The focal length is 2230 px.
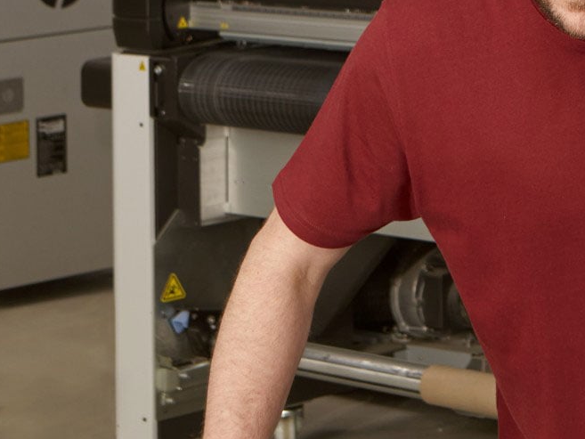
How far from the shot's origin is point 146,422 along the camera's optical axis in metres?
4.19

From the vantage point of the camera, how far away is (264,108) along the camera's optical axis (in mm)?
3795

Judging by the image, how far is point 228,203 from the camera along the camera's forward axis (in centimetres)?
408

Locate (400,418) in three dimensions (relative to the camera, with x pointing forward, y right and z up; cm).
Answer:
(454, 22, -40)

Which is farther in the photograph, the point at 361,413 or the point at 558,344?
the point at 361,413

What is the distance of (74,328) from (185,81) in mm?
1643

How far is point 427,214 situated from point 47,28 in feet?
12.3

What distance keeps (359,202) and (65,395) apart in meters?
3.22

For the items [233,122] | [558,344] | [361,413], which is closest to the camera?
[558,344]

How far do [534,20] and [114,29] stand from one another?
2371mm

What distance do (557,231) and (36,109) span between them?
3.89 meters

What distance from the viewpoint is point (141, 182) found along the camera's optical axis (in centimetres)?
405

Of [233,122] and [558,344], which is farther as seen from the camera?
[233,122]

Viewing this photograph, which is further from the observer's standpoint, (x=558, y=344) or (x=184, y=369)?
(x=184, y=369)

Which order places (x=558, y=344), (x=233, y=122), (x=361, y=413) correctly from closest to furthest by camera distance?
1. (x=558, y=344)
2. (x=233, y=122)
3. (x=361, y=413)

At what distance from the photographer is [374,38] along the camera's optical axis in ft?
5.52

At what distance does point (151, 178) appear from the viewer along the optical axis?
13.2 ft

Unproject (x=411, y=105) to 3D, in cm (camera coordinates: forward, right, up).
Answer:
(166, 9, 8)

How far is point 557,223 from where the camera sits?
5.41 ft

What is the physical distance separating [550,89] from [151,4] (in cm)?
234

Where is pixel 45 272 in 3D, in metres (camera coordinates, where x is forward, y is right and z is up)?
(5.67, -0.60, -0.13)

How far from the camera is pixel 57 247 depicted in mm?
5659

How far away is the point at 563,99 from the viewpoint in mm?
1612
